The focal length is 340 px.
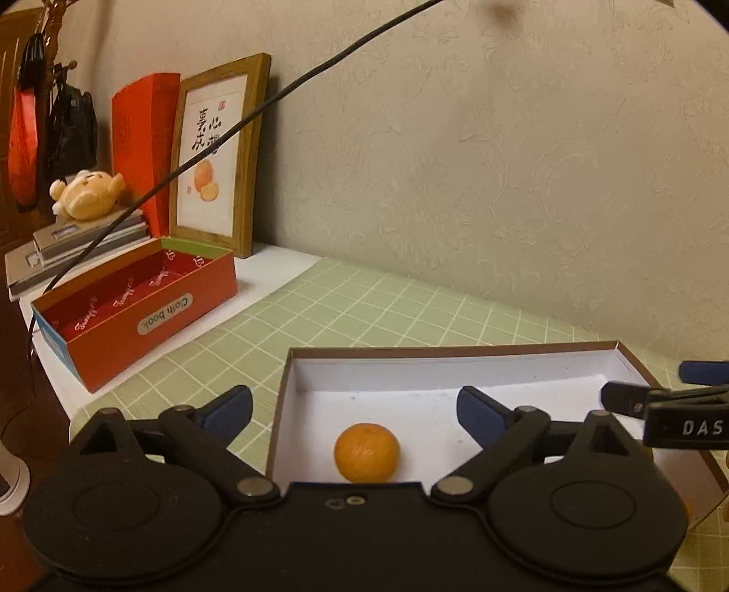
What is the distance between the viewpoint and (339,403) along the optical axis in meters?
0.266

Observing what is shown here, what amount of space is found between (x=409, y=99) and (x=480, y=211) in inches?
7.06

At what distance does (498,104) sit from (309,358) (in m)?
0.369

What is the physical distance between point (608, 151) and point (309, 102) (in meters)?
0.436

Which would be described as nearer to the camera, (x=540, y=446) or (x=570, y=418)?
(x=540, y=446)

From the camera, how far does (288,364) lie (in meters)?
0.245

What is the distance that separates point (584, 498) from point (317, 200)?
534 millimetres

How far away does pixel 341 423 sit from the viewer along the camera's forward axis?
0.249 meters

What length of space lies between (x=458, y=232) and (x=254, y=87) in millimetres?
384

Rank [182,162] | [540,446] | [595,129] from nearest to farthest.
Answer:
1. [540,446]
2. [595,129]
3. [182,162]

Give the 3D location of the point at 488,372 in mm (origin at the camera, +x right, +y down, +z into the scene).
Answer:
(114, 55, 276)

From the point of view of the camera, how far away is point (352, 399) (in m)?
0.272

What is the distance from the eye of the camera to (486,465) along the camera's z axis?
67 millimetres

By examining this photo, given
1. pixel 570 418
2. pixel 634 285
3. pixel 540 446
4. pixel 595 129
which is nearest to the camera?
pixel 540 446

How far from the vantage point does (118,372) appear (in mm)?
272

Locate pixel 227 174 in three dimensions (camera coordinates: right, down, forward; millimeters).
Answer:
(-219, -228, 509)

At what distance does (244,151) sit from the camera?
0.472 metres

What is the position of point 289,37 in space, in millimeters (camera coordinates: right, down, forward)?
(-111, -448, 415)

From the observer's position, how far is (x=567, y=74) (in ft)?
0.894

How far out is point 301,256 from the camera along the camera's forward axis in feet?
1.766

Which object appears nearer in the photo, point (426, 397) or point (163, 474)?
point (163, 474)

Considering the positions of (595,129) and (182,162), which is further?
(182,162)

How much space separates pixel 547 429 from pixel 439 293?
352 mm
